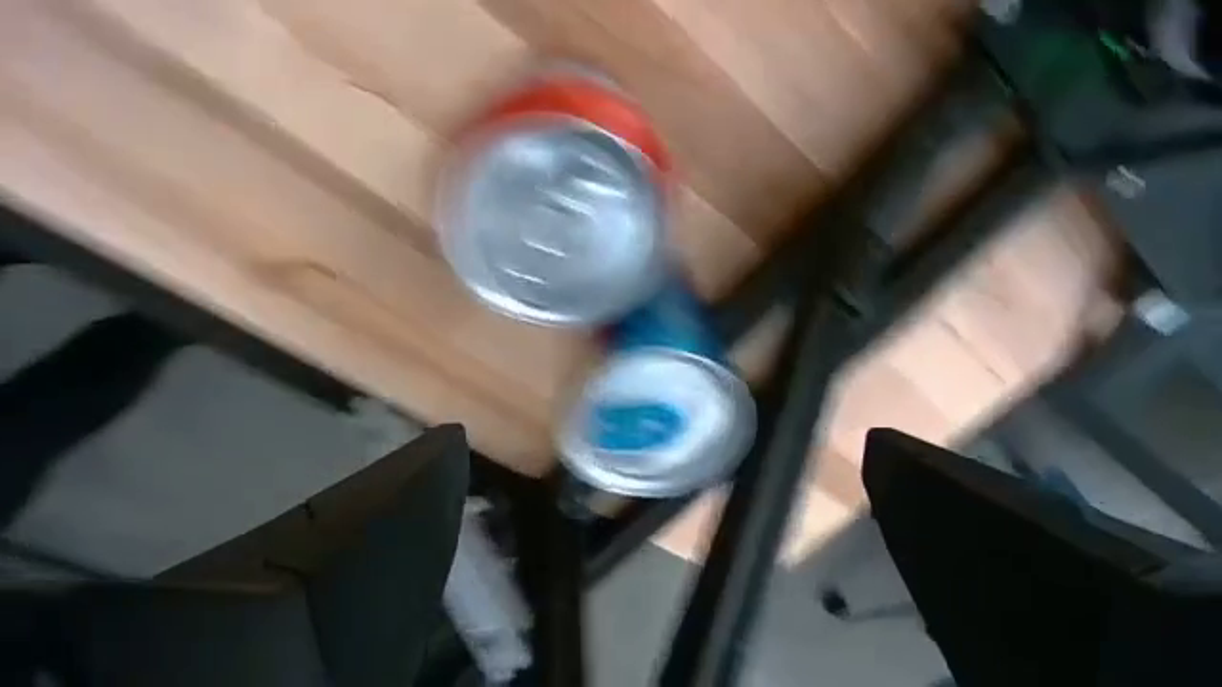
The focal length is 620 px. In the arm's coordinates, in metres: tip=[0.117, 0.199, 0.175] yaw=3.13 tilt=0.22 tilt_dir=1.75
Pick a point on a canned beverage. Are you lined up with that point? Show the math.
Canned beverage: pixel (554, 197)
Spot straight below the gripper: (653, 281)
Gap right in the image ≈ -0.024 m
Gap up in the image ≈ 0.025 m
Image right, in the arm's axes = (cos(yaw), sin(yaw)) = (cos(3.13), sin(3.13)) = (-1.000, 0.012)
Image up, in the arm's axes = (-sin(yaw), cos(yaw)) = (-0.012, -1.000)
Move = gap right * image right + gap up * image up = -0.024 * (-1.000, 0.012) + 0.025 * (-0.012, -1.000) = (0.024, -0.025) m
Goal = tip + move = (0.117, 0.199) + (0.024, -0.025) = (0.141, 0.174) m
Distance to move = sqrt(0.024^2 + (-0.025)^2) = 0.035 m
Lined up (within 0.02 m)? 0.035 >= 0.02, so no
